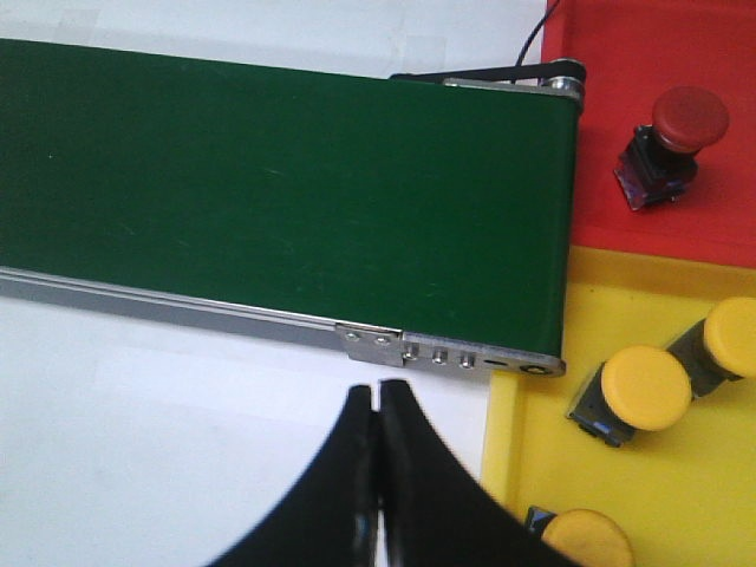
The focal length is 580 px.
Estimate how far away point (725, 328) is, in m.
0.270
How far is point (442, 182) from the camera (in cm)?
31.5
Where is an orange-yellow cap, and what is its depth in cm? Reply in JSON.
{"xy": [581, 534], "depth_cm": 24.2}
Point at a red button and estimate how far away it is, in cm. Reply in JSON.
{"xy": [691, 118], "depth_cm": 30.9}
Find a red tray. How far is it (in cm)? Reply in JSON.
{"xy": [642, 47], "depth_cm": 41.8}
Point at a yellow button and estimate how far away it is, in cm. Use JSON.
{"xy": [644, 380], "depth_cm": 26.3}
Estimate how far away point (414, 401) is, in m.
0.104
